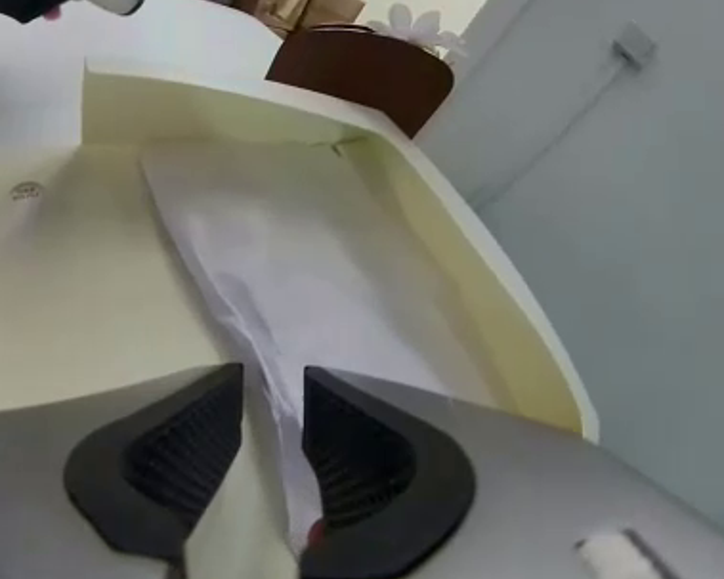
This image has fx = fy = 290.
Figure out the depth difference between the point at x=419, y=75 and the closer paper near x=287, y=291
(Unit: centimetres) Number only. 7.8
So how far is the paper near x=287, y=291 from the point at x=167, y=6 in centimetres? Number only. 48.3
Please report the distance between the lens and the point at x=381, y=23. (Unit: centimetres) Number only. 19.4
Find the depth of the point at x=167, y=6. (Unit: centimetres) Number only. 22.9
If I'm looking through this camera, how far away is the point at x=272, y=115 in centimetres? Number only. 13.5
